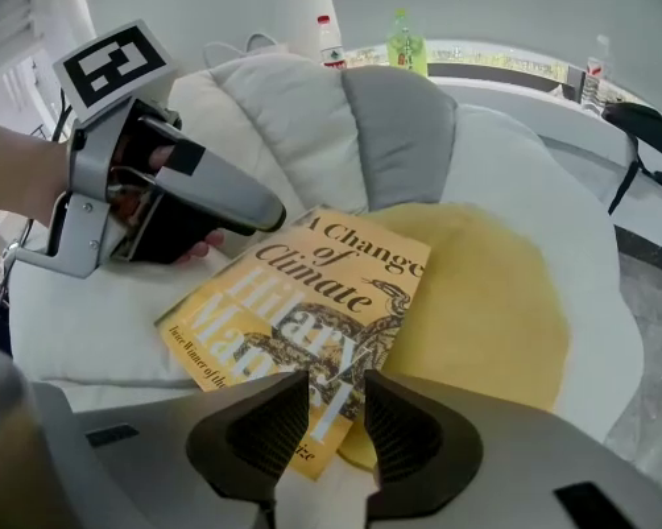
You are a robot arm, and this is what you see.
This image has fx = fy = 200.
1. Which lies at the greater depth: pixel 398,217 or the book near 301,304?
Pixel 398,217
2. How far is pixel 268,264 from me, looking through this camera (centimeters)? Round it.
17 cm
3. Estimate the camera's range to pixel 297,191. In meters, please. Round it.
0.30 m
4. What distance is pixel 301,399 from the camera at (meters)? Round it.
0.09 m
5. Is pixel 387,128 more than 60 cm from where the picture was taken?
No
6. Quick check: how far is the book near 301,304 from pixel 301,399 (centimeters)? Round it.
7 cm
